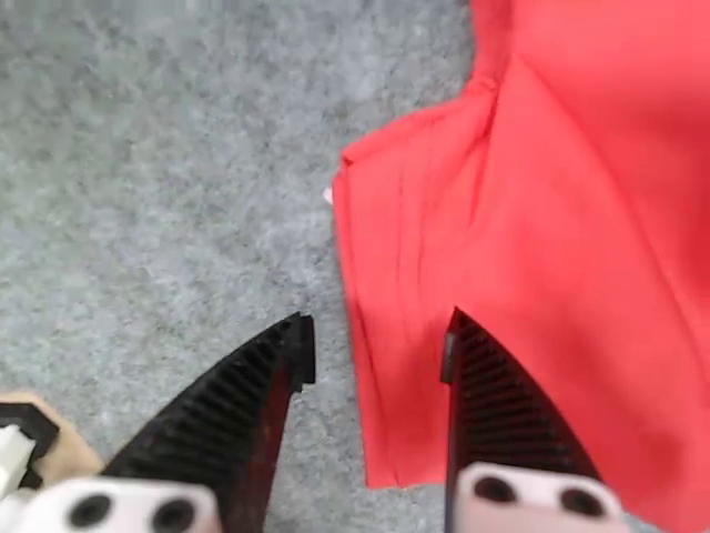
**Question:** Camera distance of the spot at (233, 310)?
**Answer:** 14.5 cm

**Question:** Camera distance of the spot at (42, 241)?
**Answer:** 13.5 cm

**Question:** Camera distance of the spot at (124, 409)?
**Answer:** 16.2 cm

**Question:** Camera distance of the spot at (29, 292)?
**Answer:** 14.2 cm

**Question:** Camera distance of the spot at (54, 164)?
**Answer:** 12.5 cm

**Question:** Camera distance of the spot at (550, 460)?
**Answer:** 8.3 cm

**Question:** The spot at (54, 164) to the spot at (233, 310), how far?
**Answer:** 5.8 cm

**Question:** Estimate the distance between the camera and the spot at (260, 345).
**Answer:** 11.4 cm

